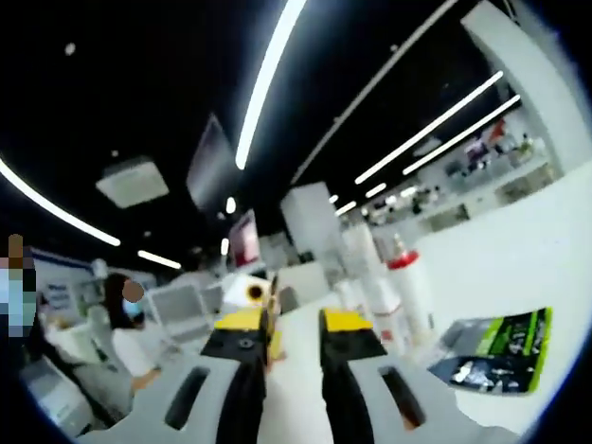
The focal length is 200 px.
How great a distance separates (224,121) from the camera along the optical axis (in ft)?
7.633

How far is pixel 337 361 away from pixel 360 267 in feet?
0.783

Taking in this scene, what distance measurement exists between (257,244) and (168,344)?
72.5cm

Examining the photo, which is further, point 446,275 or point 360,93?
point 360,93

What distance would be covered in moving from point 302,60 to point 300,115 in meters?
1.037

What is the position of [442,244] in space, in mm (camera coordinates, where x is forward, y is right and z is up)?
(609, 553, -86)

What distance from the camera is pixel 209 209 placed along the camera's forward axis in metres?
1.040

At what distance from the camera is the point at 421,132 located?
3.536 meters

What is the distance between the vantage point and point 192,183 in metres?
1.132

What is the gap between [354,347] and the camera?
0.221 ft

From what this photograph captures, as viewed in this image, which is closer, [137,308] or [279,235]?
[137,308]

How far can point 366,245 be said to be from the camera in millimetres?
269

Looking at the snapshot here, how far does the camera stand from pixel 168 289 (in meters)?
1.223

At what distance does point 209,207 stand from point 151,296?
0.883 m

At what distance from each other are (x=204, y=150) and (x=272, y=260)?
182.04 inches

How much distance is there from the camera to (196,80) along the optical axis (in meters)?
1.565

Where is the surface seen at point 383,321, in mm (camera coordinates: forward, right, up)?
(191, 98, -111)

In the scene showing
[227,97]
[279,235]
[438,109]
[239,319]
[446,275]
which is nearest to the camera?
[239,319]

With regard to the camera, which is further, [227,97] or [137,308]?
[227,97]

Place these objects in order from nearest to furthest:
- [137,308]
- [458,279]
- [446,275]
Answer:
[458,279] < [446,275] < [137,308]

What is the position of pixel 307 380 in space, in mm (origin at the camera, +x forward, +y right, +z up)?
(222, 17, -226)

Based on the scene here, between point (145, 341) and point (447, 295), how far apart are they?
1.089 meters

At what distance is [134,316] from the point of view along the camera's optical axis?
0.640m
